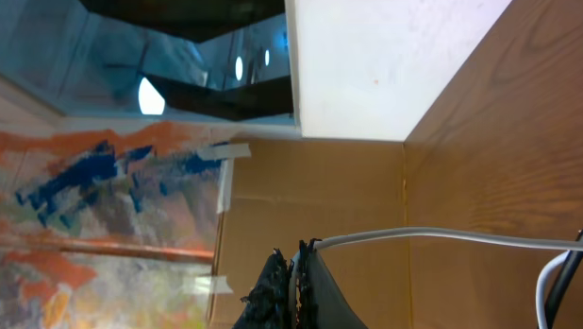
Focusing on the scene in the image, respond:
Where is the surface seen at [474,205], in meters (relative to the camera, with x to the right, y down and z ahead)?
(0.345, 0.077, 0.583)

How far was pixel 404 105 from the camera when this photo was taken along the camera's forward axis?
82.9 centimetres

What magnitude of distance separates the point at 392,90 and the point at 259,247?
1.981 ft

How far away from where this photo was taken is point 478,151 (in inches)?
22.53

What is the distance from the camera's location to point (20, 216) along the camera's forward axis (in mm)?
1042

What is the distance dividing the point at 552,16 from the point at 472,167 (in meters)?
0.273

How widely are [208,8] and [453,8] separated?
462mm

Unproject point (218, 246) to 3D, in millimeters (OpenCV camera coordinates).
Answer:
(-235, 262, 980)

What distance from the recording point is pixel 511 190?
473 millimetres

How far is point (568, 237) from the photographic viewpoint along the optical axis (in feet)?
1.209

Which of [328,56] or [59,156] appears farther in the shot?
[59,156]

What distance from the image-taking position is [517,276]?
45.3cm

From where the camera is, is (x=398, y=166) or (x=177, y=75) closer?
(x=177, y=75)

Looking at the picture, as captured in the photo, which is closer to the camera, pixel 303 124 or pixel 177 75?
pixel 177 75

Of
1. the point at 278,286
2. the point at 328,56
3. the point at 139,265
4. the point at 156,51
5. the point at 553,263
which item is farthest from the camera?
the point at 139,265

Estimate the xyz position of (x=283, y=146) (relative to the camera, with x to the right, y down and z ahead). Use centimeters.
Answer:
(-2.9, -6.5, 107.3)

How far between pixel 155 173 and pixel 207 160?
19.0 cm

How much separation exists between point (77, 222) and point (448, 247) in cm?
113.6

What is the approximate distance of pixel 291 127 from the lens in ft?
3.592

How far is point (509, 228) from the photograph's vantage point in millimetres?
474

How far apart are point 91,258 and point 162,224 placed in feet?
0.834

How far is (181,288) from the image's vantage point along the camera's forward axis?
0.947 meters

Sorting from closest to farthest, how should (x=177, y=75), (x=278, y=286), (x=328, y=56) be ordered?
(x=278, y=286) → (x=328, y=56) → (x=177, y=75)
